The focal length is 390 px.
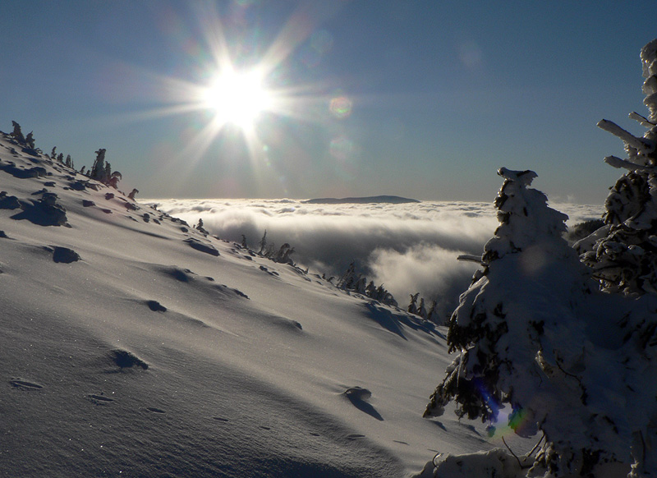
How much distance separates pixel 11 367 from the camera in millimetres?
3828

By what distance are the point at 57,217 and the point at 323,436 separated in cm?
1184

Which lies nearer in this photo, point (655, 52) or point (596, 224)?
point (655, 52)

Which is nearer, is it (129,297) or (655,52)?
(655,52)

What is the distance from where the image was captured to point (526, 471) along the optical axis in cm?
410

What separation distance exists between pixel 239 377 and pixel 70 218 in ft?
37.8

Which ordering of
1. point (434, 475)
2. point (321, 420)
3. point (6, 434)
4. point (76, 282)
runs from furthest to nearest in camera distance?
point (76, 282), point (321, 420), point (434, 475), point (6, 434)

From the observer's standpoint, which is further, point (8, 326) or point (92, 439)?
point (8, 326)

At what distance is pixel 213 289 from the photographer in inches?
410

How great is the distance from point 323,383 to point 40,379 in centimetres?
424

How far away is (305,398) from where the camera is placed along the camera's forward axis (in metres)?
5.69

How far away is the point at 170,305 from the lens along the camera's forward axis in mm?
8117

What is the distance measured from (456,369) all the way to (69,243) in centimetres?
1031

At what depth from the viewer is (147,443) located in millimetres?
3520

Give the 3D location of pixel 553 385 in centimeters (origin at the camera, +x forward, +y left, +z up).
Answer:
(351, -202, -132)

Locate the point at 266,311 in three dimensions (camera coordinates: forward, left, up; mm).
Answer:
(10312, 1635, -1916)

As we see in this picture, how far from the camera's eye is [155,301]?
7613 millimetres

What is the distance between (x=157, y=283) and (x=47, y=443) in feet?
21.3

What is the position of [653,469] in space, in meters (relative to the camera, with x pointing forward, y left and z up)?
(3.15, -2.62, -1.86)

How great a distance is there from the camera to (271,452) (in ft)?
13.2

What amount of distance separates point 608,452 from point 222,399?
3.92 meters

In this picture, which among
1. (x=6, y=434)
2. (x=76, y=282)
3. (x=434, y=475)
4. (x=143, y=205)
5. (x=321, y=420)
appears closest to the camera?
(x=6, y=434)

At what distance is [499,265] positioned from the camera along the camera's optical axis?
12.5 feet
